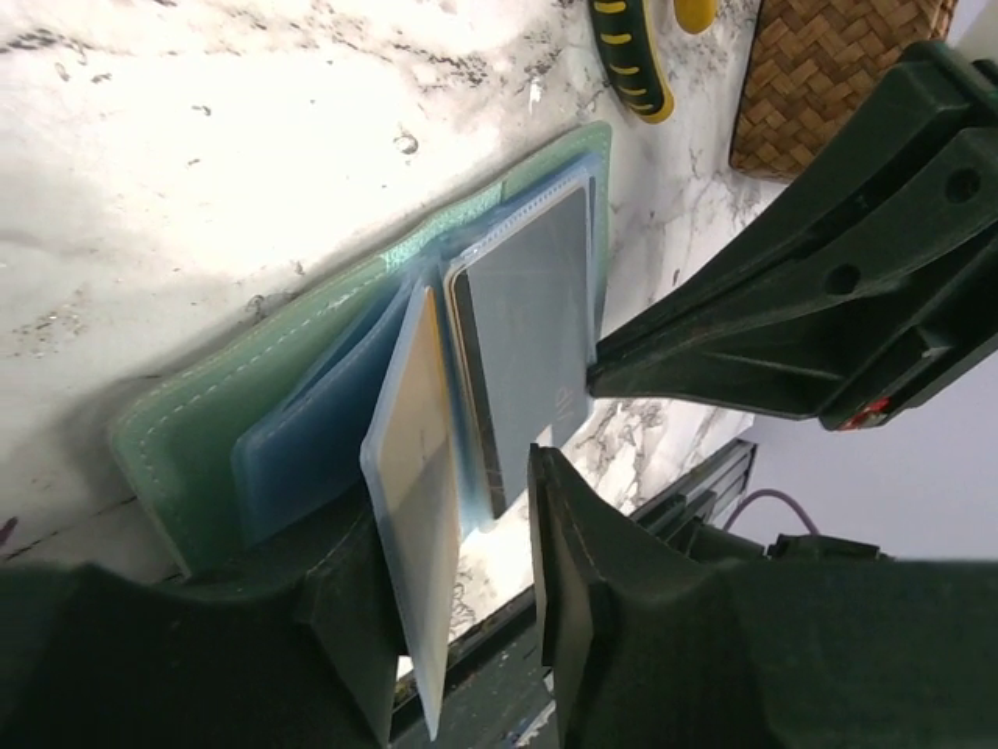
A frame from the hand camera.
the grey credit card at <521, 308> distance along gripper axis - 3.4 cm
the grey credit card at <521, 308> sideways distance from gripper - Right: 1.1 cm
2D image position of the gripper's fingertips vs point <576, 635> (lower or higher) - Higher
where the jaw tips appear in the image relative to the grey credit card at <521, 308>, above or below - Below
